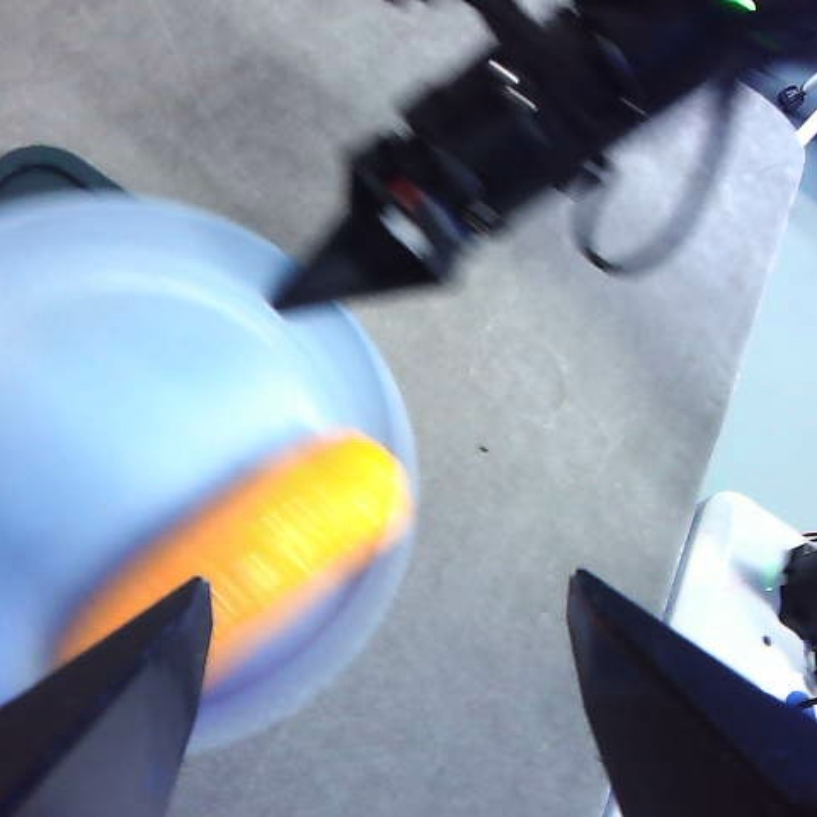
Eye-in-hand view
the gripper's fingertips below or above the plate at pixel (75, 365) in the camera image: below
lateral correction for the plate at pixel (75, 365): left
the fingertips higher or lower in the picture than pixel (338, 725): higher
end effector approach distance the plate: 18.8 cm
